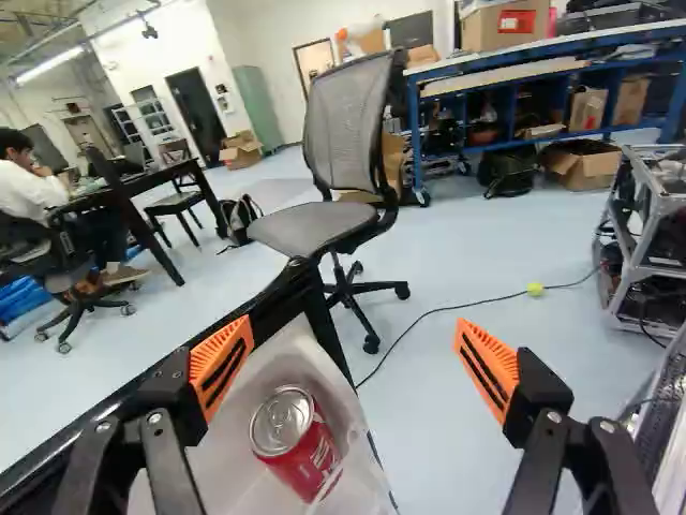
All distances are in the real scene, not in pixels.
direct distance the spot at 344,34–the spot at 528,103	3.83 m
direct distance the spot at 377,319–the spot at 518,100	2.18 m
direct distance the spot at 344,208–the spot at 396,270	0.63 m
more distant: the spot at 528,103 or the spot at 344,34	The spot at 344,34
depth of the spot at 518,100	2.05 m
